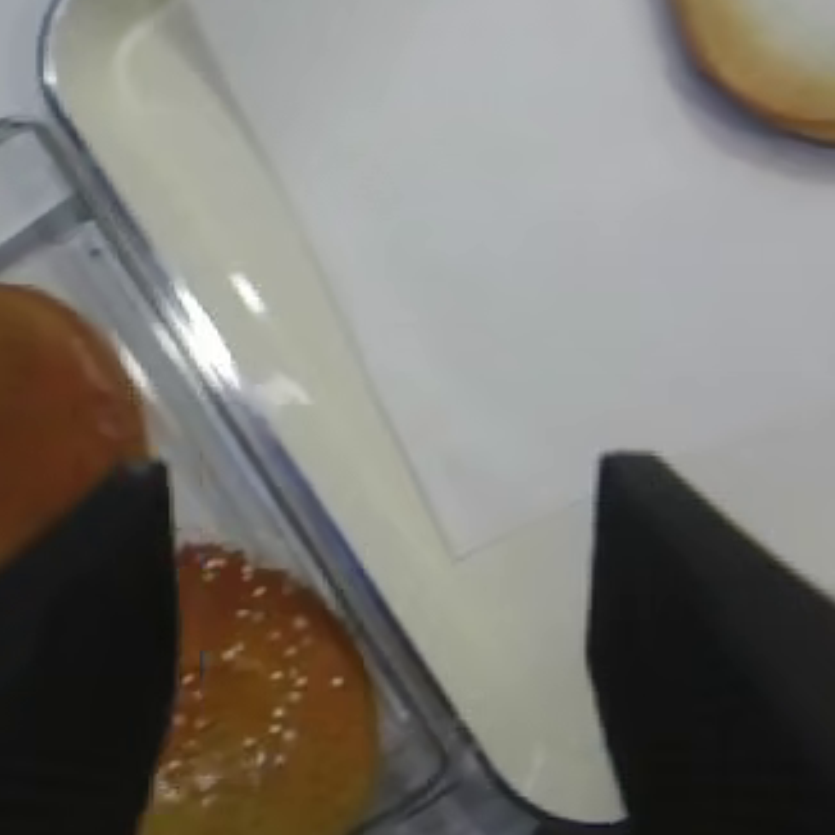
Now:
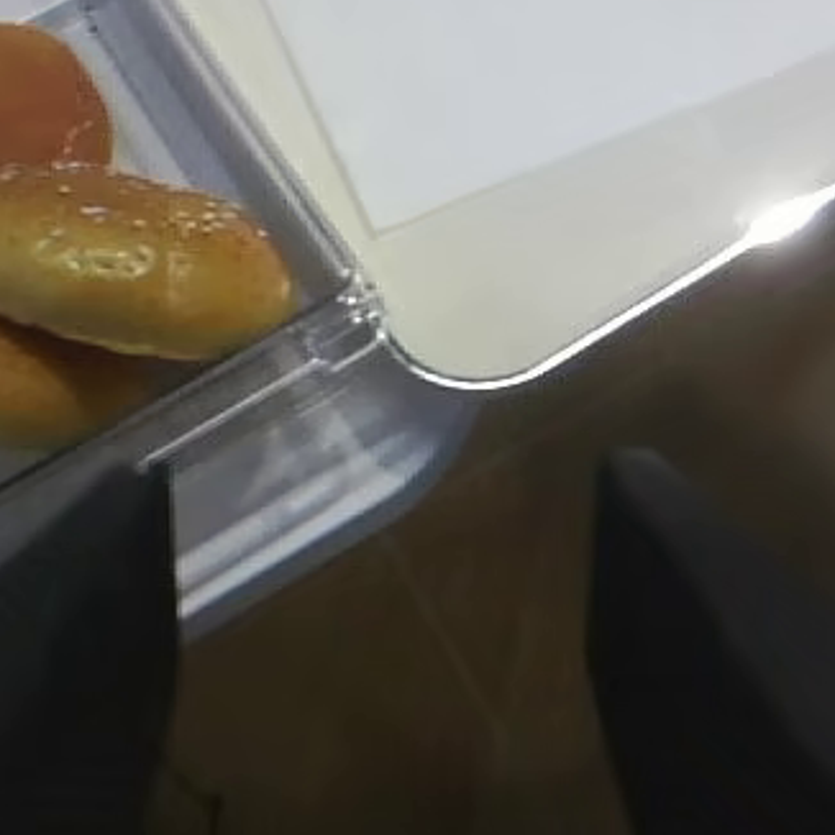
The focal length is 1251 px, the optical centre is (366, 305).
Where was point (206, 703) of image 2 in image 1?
hidden
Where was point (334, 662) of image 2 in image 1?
hidden
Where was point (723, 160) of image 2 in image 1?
out of view
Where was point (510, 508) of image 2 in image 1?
hidden
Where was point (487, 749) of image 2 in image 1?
hidden
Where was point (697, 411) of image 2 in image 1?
hidden
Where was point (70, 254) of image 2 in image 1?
out of view
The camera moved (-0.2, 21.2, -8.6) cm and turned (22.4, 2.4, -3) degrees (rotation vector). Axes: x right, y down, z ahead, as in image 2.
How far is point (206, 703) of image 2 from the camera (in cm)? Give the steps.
Same point in image 1: hidden, so can't triangulate
Depth ≈ 113.2 cm
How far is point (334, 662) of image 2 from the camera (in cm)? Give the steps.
Same point in image 1: hidden, so can't triangulate
Depth ≈ 113.6 cm
